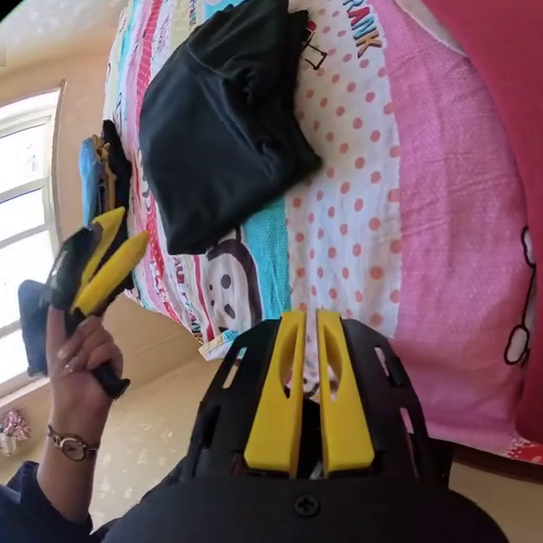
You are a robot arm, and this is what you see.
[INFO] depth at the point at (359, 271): 167 mm
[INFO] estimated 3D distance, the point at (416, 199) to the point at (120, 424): 1713 mm
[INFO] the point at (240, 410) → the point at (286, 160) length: 186 mm
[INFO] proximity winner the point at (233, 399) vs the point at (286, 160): the point at (233, 399)
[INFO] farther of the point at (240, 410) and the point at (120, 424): the point at (120, 424)
